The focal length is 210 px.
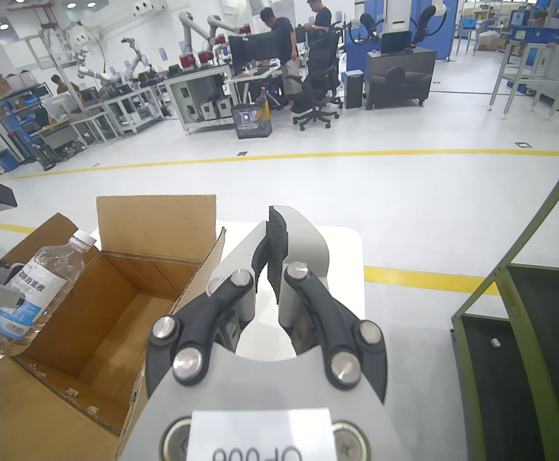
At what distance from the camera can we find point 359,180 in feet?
5.788

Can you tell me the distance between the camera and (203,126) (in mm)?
3562

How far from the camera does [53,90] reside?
161.42 inches

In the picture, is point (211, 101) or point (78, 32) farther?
point (78, 32)

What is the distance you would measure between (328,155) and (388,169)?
63.9 centimetres

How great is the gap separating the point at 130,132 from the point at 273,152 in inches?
155.64

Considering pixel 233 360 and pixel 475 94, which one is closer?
pixel 233 360

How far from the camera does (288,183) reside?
193.9 centimetres

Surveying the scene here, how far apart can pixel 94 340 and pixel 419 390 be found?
105.3cm

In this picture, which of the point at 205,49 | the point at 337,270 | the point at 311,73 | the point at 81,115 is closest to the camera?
the point at 337,270

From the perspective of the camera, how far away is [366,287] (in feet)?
3.478

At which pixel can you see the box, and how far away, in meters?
[130,280], 0.504 meters

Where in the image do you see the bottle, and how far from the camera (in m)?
(40, 280), 0.251 m

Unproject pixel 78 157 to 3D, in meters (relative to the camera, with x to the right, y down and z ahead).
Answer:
(-3.863, -1.296, 4.042)

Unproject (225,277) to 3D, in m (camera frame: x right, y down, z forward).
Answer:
(-0.020, 0.024, 0.090)

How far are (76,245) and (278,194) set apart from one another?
63.03 inches

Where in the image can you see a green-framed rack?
(506, 339)

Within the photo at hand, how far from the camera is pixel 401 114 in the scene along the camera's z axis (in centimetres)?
267.9

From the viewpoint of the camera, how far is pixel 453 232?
3.903 ft

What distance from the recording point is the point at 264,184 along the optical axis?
6.625ft
